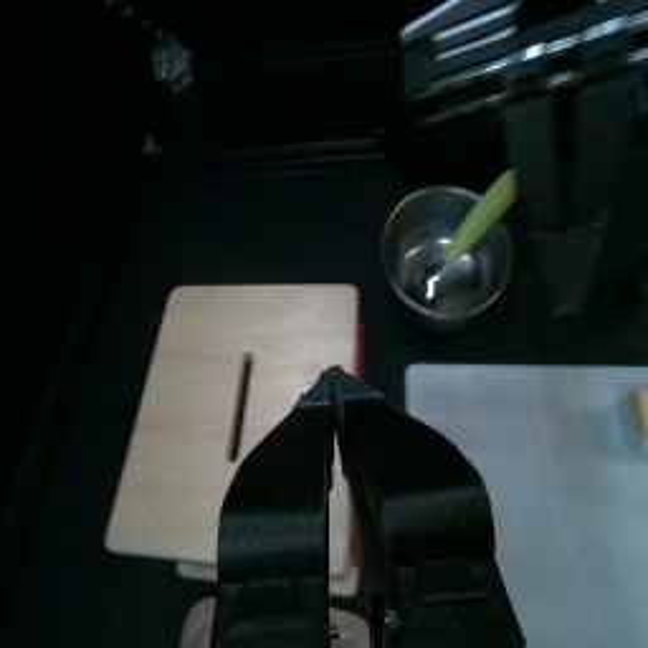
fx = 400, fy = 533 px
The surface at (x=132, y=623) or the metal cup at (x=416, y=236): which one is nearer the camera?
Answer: surface at (x=132, y=623)
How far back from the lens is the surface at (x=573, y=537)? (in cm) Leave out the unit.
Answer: 32.9
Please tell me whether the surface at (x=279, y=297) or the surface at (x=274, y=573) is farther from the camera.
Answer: surface at (x=279, y=297)
